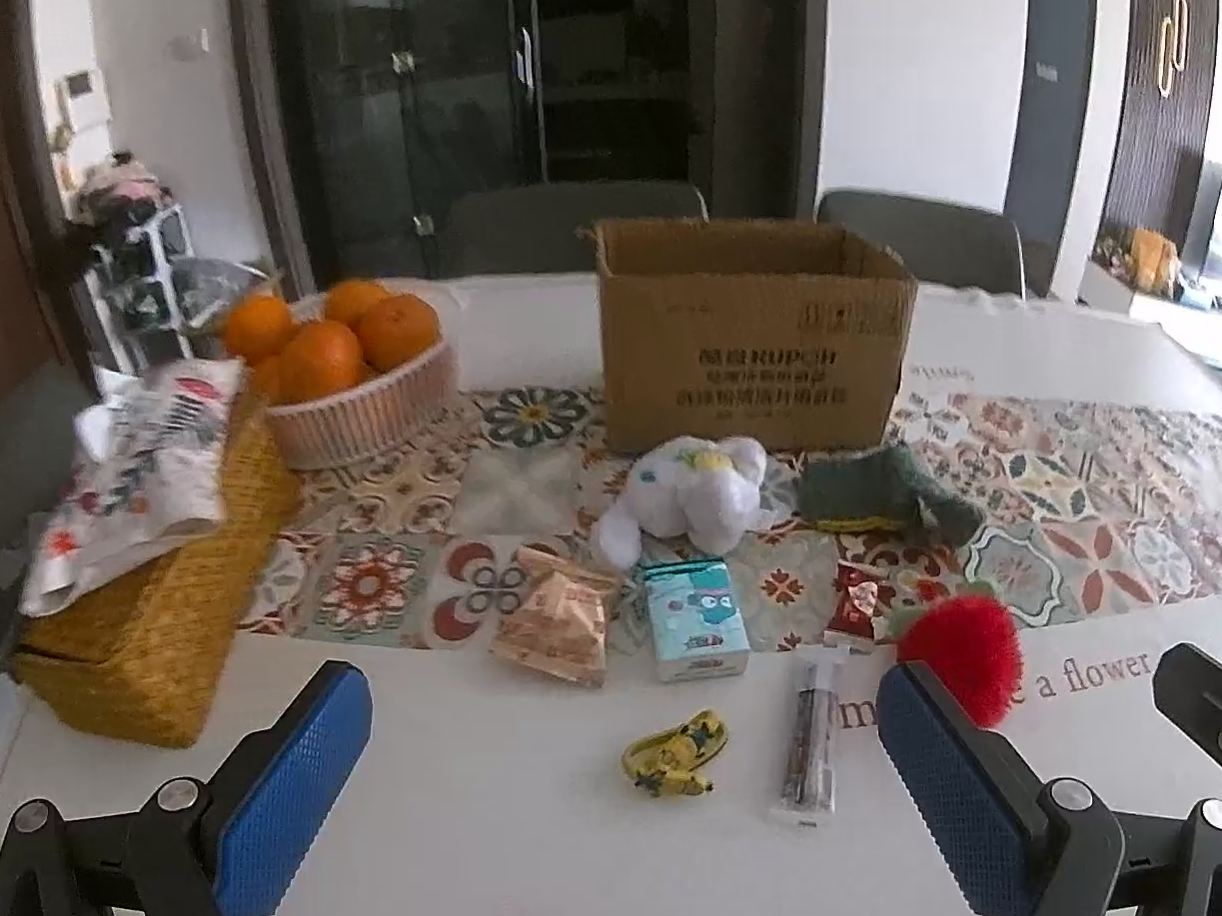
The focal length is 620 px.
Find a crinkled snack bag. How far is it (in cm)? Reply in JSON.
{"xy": [556, 626], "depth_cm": 33.8}
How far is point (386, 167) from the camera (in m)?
1.492
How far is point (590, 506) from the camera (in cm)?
44.9
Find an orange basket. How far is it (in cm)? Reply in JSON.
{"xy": [350, 382], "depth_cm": 44.8}
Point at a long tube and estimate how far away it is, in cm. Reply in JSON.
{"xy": [810, 745], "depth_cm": 28.6}
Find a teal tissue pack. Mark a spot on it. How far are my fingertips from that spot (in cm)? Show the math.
Where the fingertips would meet: at (622, 651), depth ≈ 13.1 cm
Teal tissue pack: at (693, 620), depth ≈ 33.6 cm
Ahead = object depth - fingertip depth = 33.6 - 13.1 = 20.5 cm
Right of the fingertips ≈ 3.9 cm
Down from the fingertips ≈ 3.7 cm
Straight-line distance = sqrt(ahead^2 + right^2 + down^2) = sqrt(20.5^2 + 3.9^2 + 3.7^2) = 21.2 cm
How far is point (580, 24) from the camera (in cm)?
263.9
